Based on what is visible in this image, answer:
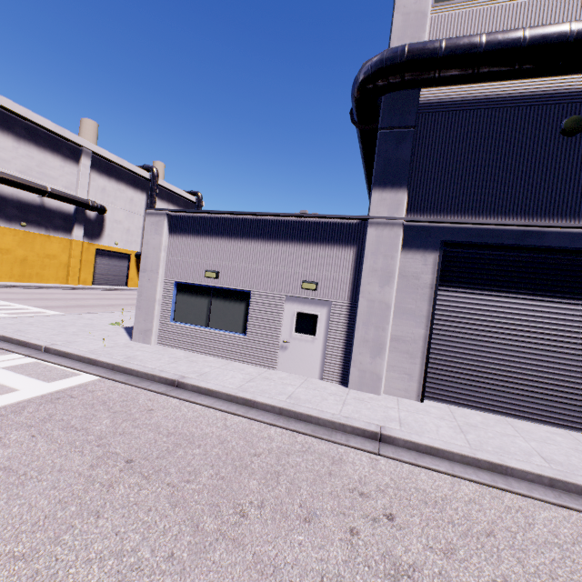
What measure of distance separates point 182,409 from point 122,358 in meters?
3.46

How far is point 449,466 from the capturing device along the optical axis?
5.29 m

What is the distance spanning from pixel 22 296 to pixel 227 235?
2064 cm

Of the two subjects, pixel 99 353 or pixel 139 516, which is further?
pixel 99 353

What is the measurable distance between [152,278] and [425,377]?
9524 mm

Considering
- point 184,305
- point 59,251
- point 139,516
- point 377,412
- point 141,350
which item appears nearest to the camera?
point 139,516

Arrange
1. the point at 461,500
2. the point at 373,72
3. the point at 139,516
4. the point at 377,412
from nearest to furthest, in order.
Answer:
1. the point at 139,516
2. the point at 461,500
3. the point at 377,412
4. the point at 373,72

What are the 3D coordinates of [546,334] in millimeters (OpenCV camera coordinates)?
(6464, 1091, 7348)

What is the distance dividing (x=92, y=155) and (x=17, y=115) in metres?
7.29

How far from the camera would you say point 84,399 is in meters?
6.36

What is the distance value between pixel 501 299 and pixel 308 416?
19.3ft

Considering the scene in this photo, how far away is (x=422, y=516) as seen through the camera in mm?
4098

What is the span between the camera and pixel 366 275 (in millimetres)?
8266

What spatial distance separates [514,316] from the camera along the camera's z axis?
757 centimetres

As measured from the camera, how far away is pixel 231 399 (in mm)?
6949

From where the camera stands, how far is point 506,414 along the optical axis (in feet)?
24.9

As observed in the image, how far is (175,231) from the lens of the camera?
10.6 m

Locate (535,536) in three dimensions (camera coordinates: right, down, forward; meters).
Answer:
(3.34, 3.35, 3.98)

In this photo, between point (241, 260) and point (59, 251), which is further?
point (59, 251)

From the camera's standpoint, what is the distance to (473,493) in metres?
4.73

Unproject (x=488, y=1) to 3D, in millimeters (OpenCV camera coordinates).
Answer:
(5193, -7605, 7641)

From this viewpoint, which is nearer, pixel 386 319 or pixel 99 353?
pixel 386 319

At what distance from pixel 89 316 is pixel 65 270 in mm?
22634
